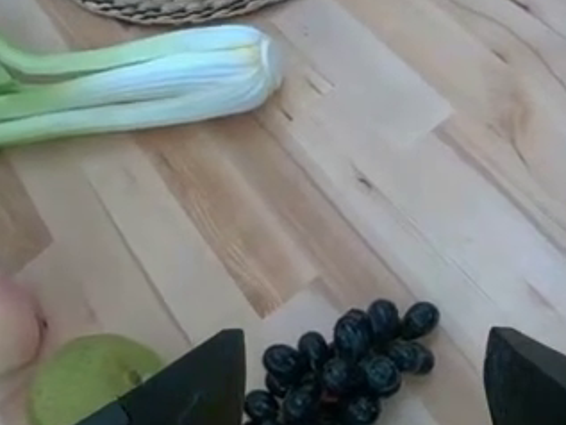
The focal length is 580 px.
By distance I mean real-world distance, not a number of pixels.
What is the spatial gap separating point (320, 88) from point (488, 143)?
0.390 feet

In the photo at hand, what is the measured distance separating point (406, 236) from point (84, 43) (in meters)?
0.31

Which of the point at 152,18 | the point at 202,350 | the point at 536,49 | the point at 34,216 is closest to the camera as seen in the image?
the point at 202,350

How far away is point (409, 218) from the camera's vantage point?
345 millimetres

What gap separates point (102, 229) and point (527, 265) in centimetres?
27.8

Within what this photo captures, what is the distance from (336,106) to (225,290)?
141 mm

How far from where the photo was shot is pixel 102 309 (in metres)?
0.39

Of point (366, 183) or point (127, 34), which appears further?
point (127, 34)

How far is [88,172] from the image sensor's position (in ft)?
1.42

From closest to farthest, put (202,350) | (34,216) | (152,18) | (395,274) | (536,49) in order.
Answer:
1. (202,350)
2. (395,274)
3. (536,49)
4. (34,216)
5. (152,18)

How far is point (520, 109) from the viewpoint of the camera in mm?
350

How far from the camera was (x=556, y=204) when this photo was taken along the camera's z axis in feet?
1.05

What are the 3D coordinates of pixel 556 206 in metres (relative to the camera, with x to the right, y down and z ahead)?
(0.155, -0.004, 0.321)

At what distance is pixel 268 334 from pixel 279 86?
173 mm

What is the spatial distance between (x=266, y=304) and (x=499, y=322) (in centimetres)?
13.5

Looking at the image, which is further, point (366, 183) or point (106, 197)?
point (106, 197)

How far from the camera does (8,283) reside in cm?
37.2

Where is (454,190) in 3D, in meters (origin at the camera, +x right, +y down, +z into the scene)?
(0.103, -0.013, 0.343)

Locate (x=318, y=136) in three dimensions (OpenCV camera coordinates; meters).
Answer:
(0.024, -0.049, 0.386)

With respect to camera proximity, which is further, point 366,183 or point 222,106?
point 222,106

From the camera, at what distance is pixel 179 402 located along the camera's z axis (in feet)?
0.24

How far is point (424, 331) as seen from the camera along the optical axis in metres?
0.30

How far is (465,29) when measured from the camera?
1.258 feet
